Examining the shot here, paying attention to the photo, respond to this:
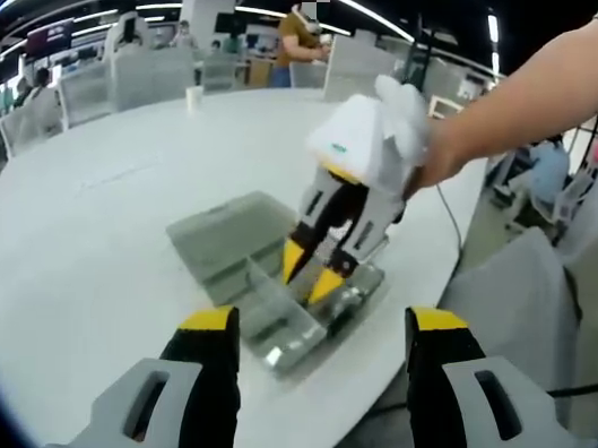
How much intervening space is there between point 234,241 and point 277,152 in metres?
0.33

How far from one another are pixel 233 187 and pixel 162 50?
1.05m

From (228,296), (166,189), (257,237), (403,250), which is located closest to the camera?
(228,296)

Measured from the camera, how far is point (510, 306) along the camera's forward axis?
0.578ft

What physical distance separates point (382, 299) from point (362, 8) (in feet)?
17.71

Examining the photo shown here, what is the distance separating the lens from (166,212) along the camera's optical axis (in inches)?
13.82

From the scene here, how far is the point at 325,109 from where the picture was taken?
38.55 inches

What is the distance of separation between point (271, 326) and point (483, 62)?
6.18 meters

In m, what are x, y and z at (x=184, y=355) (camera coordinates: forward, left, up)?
(0.070, 0.042, -0.048)

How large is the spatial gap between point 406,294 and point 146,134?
2.478ft

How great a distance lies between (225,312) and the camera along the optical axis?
10.3cm

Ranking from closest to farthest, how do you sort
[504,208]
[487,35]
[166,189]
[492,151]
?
[492,151] → [166,189] → [504,208] → [487,35]

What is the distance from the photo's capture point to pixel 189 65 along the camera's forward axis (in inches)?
38.65

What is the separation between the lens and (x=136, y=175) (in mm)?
414

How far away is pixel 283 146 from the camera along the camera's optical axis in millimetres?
593

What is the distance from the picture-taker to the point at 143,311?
0.729ft

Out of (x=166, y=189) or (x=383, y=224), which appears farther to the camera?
(x=166, y=189)

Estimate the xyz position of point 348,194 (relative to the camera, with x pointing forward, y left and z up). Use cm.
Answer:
(21.3, -4.5, 2.7)

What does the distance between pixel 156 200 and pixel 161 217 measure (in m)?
0.05

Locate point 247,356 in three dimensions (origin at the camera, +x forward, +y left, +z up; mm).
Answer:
(213, 54, -134)

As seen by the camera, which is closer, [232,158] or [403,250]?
[403,250]

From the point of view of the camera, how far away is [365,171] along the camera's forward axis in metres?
0.14

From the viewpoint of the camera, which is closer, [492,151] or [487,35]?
[492,151]
